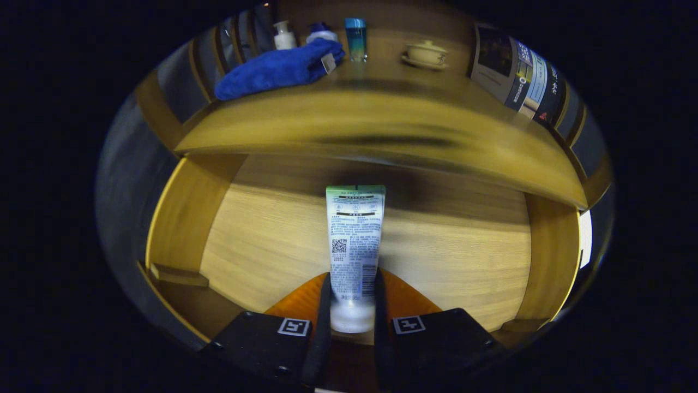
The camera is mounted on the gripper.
the open drawer seen at column 262, row 245 distance to camera (inches):
9
depth gap the spot at pixel column 299, row 85 vs the white tube seen at column 354, row 245 (inches):
3
estimated depth of the spot at pixel column 227, row 221 (inches):
10
distance camera to the spot at pixel column 457, row 283 (inches):
7
